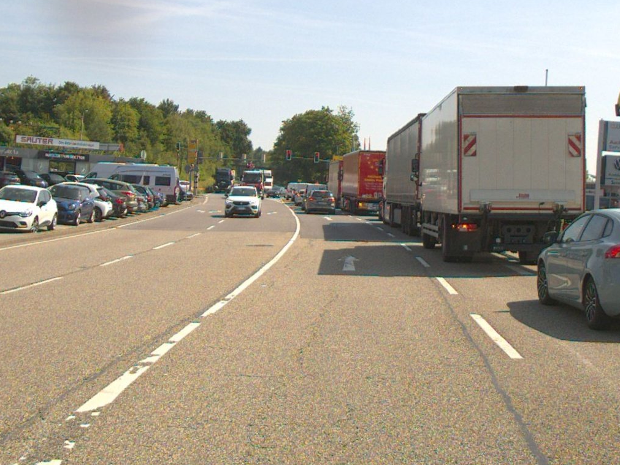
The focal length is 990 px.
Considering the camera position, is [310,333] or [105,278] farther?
[105,278]

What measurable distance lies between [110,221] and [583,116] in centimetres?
2506

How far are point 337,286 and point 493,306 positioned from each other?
3.27 m

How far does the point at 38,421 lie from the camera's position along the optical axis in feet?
21.9

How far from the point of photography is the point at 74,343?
10010 mm

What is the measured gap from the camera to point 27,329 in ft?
35.9

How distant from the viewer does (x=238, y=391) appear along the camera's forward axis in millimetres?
7834

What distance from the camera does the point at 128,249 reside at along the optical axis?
26272 millimetres

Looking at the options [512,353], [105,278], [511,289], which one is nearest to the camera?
[512,353]

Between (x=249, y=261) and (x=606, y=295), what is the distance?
11640 millimetres

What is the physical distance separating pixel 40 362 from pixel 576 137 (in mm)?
14197

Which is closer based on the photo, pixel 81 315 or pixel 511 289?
pixel 81 315

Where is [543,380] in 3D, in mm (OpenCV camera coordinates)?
(1954, 1181, 8460)

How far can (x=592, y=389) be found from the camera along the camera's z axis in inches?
320

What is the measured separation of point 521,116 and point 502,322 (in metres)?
8.96

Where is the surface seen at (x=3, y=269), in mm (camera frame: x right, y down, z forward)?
(-6051, 704, 19366)

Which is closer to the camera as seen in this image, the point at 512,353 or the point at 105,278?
the point at 512,353

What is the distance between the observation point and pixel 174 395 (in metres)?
7.54

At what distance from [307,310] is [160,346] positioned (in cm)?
358

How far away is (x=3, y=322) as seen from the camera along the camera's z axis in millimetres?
11547

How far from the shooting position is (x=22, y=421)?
6615 millimetres

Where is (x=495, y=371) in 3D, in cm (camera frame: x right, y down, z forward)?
(163, 116, 883)

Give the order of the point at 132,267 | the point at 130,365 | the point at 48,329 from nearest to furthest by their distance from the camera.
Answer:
the point at 130,365 < the point at 48,329 < the point at 132,267
